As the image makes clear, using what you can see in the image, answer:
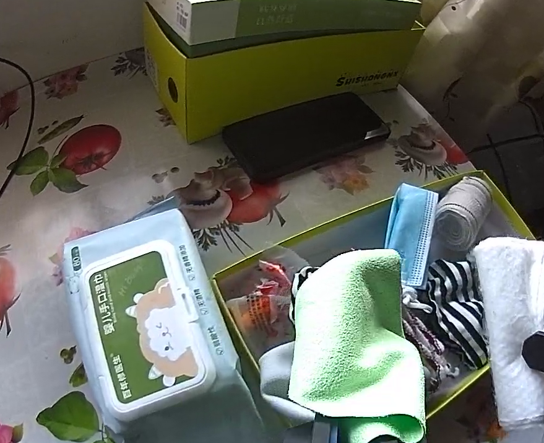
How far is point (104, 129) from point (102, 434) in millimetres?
285

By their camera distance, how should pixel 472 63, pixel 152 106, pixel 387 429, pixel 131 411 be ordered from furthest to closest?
pixel 472 63 → pixel 152 106 → pixel 131 411 → pixel 387 429

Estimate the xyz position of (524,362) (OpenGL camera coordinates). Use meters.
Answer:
(0.123, -0.066, -0.147)

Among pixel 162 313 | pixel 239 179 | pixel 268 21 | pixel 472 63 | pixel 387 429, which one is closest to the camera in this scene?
pixel 387 429

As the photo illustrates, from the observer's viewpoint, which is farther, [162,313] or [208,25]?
[208,25]

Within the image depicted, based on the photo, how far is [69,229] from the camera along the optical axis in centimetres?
29.8

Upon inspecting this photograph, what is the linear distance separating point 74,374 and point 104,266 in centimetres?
9.2

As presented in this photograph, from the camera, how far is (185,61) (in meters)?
0.282

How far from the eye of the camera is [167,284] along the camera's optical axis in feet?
0.690

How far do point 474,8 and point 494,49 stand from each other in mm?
75

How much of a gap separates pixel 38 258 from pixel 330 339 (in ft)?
0.921

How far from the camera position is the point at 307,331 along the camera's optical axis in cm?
10.9

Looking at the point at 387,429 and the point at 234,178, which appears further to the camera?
the point at 234,178

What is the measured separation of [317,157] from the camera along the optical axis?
35.6 centimetres

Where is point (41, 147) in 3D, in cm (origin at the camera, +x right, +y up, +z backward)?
(-24.7, 8.9, -34.7)

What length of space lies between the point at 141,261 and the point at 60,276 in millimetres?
111

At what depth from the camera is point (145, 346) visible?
0.188 m

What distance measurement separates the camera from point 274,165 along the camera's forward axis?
34.2cm

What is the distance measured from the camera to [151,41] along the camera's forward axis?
348 millimetres

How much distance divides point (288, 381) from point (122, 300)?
105mm

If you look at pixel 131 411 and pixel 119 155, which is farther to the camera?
pixel 119 155

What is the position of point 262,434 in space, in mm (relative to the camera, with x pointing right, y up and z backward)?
(-10, -121, -196)

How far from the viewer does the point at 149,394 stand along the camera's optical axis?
17.4 centimetres
